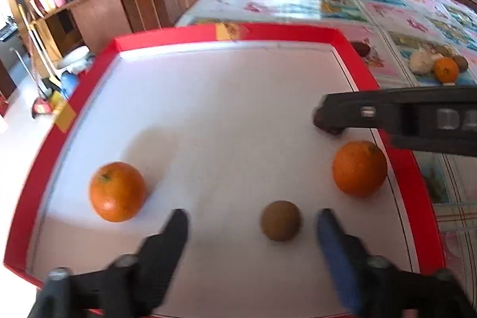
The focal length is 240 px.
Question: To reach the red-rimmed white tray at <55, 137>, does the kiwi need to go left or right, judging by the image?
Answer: left

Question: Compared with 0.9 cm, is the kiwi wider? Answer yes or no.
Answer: yes

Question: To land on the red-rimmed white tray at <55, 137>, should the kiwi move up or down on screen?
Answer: up

